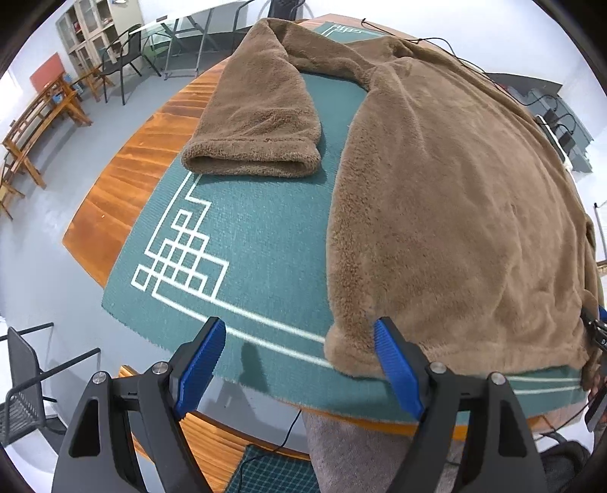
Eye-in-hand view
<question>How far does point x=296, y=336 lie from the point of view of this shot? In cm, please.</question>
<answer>13.7</answer>
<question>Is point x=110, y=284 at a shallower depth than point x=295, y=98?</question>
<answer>Yes</answer>
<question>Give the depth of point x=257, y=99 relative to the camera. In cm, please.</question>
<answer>19.6</answer>
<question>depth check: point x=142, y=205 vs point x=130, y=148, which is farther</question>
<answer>point x=130, y=148</answer>
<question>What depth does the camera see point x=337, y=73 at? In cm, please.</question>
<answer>24.0</answer>
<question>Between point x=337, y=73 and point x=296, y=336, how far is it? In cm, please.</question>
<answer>33.0</answer>
